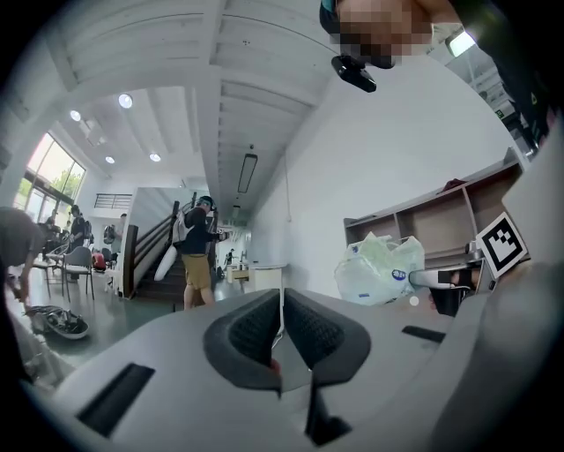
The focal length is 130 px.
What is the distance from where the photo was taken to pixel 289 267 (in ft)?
5.871

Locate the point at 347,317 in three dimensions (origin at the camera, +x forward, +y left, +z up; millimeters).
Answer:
(60, -36, -50)

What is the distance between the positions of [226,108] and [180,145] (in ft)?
6.126

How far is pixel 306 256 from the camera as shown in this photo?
1414 mm

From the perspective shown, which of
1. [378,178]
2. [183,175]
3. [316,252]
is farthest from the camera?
[183,175]

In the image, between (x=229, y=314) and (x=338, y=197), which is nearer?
(x=229, y=314)

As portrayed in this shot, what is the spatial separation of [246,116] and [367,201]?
1882 millimetres

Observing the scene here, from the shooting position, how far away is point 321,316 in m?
0.066

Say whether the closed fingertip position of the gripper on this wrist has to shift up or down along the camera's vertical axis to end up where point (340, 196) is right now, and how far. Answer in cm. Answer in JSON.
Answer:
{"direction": "up", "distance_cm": 28.8}

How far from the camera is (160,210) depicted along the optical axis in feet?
10.415

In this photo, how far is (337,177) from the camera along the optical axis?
1.031m

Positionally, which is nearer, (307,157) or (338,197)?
(338,197)

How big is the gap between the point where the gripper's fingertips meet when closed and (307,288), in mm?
1388

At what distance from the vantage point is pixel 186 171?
321.3cm

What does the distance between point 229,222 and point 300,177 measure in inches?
161.03

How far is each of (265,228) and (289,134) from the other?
194.4cm

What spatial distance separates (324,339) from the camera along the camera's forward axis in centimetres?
6.0

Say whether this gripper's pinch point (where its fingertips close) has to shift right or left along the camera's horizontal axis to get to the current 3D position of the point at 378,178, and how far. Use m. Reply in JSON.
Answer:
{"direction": "right", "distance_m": 0.592}

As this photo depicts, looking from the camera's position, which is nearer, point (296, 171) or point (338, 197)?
point (338, 197)

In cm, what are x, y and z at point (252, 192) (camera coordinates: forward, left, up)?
(361.0, 80.4, 94.1)

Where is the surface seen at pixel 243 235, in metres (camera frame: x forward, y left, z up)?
(4.993, 1.443, -0.370)

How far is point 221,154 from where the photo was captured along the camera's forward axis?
7.236 ft

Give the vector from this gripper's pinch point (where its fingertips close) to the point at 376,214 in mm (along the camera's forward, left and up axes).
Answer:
(525, -513, 112)

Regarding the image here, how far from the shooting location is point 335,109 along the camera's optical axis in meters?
1.017

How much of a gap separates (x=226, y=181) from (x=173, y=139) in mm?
1586

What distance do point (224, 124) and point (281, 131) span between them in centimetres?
87.6

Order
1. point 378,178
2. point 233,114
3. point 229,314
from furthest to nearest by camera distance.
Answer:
point 233,114 → point 378,178 → point 229,314
